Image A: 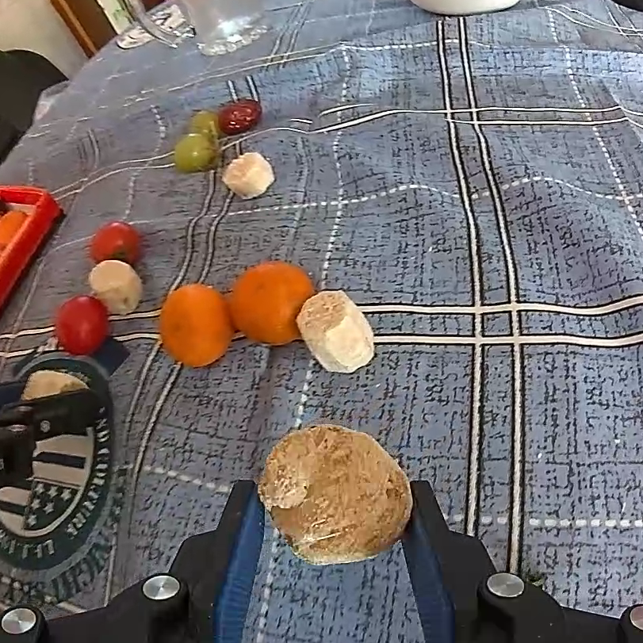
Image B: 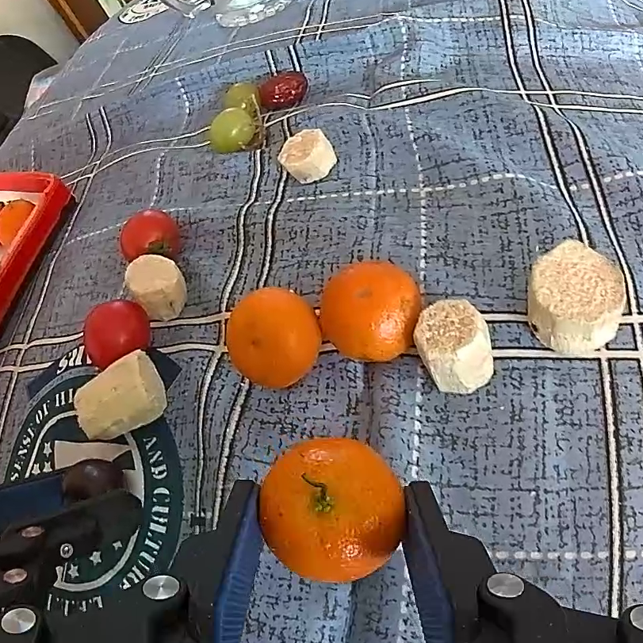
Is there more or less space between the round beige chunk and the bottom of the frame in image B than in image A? More
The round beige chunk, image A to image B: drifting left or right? Right
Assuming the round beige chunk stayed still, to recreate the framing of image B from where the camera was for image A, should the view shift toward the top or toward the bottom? Toward the bottom
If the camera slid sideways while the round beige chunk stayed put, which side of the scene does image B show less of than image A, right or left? Right
